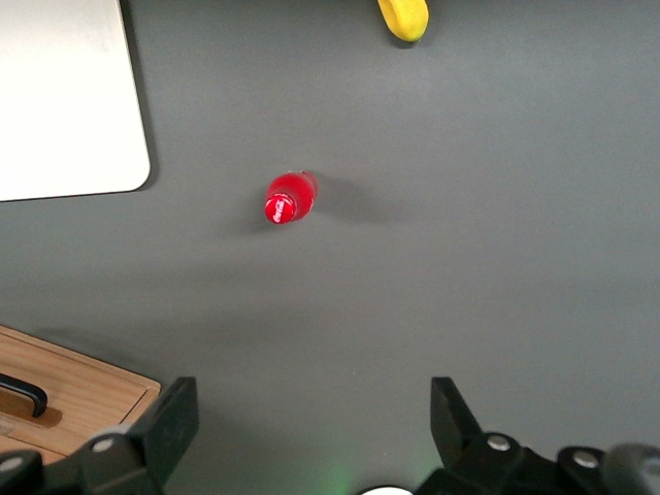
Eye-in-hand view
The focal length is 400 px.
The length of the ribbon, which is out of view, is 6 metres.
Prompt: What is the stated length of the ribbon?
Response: The stated length of the ribbon is 6 metres.

Prompt: Who's farther from the camera here, the small red bottle at (289, 201) or the spot at (63, 93)?
Response: the spot at (63, 93)

Prompt: Range to the point at (239, 282) in centimeters? Round it.
Response: 57 cm

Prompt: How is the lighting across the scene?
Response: The lighting is fairly soft, with diffuse shadows around the objects and a dimmer area towards the bottom.

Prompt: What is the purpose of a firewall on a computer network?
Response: A firewall monitors and filters network traffic in order to block unauthorised access.

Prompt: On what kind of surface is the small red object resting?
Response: A plain grey surface

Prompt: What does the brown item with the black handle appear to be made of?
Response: Wood

